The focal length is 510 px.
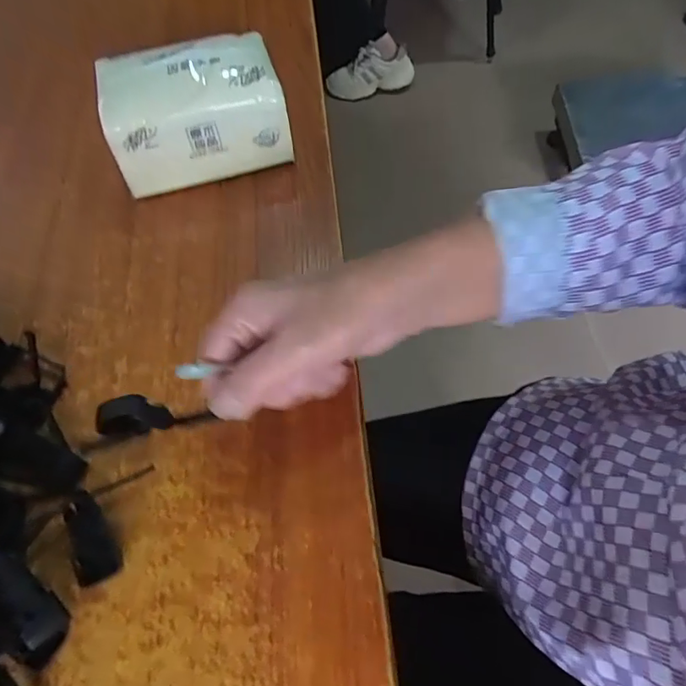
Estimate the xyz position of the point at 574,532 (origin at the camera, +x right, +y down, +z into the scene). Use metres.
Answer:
(0.153, 0.125, 0.339)

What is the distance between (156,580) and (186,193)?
0.944ft

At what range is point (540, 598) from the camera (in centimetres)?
33.7

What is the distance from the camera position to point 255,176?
1.375 ft

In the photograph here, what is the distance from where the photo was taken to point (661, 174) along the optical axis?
0.291 meters

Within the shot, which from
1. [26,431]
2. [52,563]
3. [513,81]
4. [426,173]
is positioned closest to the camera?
[52,563]

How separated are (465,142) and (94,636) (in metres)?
1.585

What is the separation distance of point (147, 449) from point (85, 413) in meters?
0.051

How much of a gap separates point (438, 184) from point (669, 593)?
1.495 m

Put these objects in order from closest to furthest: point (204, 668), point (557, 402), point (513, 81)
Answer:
point (204, 668) → point (557, 402) → point (513, 81)

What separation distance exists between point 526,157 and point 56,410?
1.635 meters

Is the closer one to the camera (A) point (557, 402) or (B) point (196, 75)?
(B) point (196, 75)

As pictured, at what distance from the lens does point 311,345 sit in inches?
9.85

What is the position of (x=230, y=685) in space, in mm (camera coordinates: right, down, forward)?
(-55, 166, 248)

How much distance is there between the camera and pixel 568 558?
341 millimetres

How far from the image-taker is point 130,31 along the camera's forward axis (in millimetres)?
616

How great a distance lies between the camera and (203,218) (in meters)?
0.403

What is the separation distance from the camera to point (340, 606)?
0.266 m

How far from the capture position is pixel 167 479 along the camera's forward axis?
0.301 m

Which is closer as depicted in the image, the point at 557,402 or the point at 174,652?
the point at 174,652

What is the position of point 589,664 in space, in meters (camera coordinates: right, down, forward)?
(0.141, 0.184, 0.293)

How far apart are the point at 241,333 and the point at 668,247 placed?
0.244 meters

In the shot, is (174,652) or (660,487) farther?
(660,487)
